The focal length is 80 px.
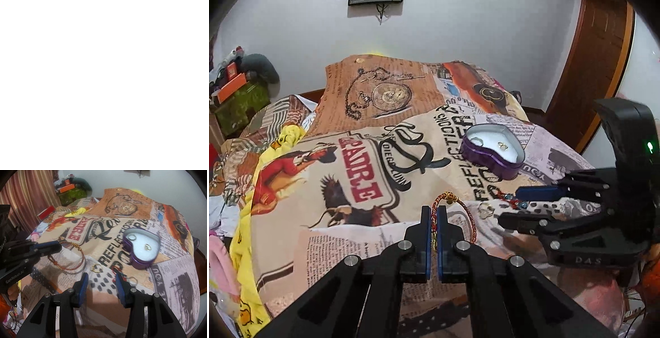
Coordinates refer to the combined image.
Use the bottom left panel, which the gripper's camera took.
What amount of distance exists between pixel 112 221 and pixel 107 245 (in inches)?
5.78

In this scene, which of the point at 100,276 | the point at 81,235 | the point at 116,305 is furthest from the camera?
the point at 81,235

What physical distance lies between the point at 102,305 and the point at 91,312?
0.021 m

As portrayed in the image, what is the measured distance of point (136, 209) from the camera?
1.313ft

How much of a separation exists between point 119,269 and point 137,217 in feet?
1.154

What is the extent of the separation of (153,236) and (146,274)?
102 mm

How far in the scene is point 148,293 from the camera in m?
0.121

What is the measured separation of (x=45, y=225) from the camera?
2.046 feet

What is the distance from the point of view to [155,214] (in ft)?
1.147

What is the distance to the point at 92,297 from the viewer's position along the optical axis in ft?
0.396

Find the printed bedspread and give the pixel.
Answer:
[174,273]

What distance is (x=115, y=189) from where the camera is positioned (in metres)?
0.462

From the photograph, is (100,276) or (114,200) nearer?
(100,276)

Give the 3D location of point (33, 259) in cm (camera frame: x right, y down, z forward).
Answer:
(-9.0, 0.5, 7.8)

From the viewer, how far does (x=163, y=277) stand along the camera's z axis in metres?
0.135

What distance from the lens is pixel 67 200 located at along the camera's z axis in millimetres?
1212

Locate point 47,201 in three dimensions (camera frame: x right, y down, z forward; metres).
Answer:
(-1.126, -1.126, 1.100)

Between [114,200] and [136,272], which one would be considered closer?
[136,272]
